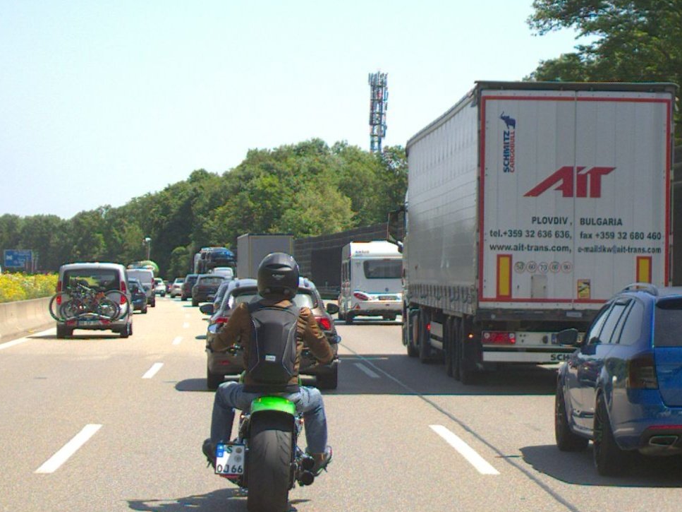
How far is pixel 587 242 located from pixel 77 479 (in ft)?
46.3

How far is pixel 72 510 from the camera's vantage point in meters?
15.6

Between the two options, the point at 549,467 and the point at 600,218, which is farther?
the point at 600,218

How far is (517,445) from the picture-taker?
21.9 meters

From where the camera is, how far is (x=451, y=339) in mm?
41495

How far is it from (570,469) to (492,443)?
2.87 m

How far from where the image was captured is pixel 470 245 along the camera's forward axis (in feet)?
118

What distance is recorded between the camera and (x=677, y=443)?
17254 millimetres

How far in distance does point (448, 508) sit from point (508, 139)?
50.9 ft

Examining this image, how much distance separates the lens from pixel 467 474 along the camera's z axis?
18715 millimetres

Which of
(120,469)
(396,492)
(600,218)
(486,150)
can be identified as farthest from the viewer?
(486,150)

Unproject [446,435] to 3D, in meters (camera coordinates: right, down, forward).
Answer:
(1.02, 1.71, 23.26)

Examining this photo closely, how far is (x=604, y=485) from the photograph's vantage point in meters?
17.9

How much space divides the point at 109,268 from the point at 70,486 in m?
40.8

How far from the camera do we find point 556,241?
30983 millimetres

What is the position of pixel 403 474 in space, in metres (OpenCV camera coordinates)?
(0.49, 1.69, 18.83)

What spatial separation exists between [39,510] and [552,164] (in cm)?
1630

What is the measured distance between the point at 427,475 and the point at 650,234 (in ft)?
43.1

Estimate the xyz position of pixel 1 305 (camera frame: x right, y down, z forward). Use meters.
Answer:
(-7.65, 1.10, 54.37)

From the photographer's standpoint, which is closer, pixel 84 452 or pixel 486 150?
pixel 84 452

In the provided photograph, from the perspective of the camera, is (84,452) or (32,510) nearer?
(32,510)

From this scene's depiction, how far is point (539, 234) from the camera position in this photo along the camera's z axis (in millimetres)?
30971

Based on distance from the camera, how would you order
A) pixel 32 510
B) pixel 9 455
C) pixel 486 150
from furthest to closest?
pixel 486 150 > pixel 9 455 > pixel 32 510
